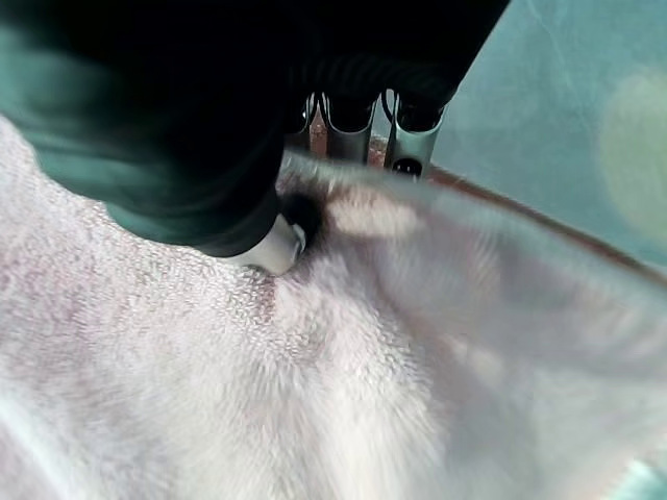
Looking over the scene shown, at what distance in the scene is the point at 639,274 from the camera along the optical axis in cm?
11.6

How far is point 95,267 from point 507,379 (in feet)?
0.458

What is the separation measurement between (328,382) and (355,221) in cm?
5.0

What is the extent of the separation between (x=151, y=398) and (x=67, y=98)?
8.3cm

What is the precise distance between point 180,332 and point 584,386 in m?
0.138

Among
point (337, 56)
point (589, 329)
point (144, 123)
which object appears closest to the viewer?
point (144, 123)

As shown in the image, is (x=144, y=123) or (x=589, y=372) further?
(x=589, y=372)

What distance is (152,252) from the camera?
3.81 inches

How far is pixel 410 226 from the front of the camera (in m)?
0.105

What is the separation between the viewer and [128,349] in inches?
3.83

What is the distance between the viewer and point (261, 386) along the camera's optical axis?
9.8cm

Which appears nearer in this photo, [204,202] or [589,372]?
[204,202]

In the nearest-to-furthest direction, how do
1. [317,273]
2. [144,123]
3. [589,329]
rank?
[144,123] → [317,273] → [589,329]

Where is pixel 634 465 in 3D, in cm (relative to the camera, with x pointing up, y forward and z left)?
(-6.9, 11.3, -11.1)

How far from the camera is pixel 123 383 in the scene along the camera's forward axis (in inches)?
3.81

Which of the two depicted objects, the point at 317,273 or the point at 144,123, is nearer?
the point at 144,123

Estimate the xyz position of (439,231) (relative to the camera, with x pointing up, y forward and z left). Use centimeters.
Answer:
(1.1, 10.8, -4.1)

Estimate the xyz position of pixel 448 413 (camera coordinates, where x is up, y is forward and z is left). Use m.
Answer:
(-0.050, 0.113, -0.046)

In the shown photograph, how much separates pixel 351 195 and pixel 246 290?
0.043 metres

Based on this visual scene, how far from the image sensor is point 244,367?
0.321ft

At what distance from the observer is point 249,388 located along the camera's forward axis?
0.098 meters

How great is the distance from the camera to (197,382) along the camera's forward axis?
3.84 inches
